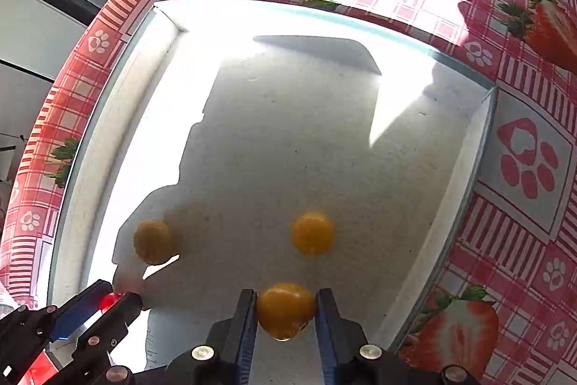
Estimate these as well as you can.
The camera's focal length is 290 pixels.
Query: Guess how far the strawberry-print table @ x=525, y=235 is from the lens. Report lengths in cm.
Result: Somewhere near 11.3 centimeters.
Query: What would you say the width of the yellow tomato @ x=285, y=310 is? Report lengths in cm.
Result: I'd say 2.4 centimeters.
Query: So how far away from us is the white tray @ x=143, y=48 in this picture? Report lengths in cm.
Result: About 14.9 centimeters.
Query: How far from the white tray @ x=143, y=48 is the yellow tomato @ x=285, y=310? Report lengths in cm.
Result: roughly 18.4 centimeters
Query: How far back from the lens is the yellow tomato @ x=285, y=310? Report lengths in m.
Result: Around 0.110 meters.
